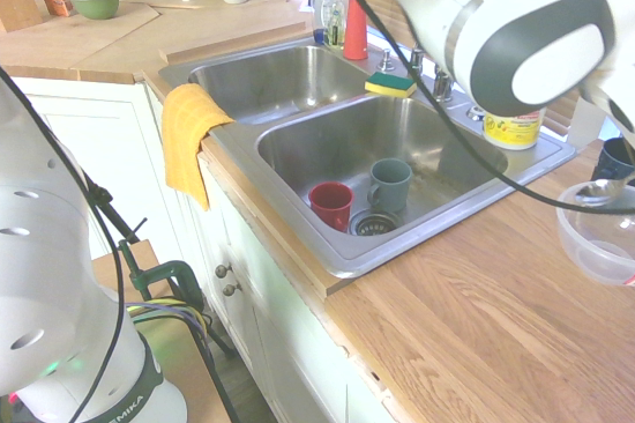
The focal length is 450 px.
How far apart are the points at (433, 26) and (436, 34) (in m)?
0.011
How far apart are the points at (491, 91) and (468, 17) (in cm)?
5.9
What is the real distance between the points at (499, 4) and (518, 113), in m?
0.085
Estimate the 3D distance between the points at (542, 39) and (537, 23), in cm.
1.2
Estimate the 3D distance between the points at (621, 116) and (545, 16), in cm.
12.2
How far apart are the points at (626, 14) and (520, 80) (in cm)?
8.8
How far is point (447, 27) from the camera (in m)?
0.367
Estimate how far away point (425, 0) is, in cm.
40.5
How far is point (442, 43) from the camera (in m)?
0.375
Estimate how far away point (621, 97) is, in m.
0.360
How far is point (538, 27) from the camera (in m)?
0.308
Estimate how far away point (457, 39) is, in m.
0.348
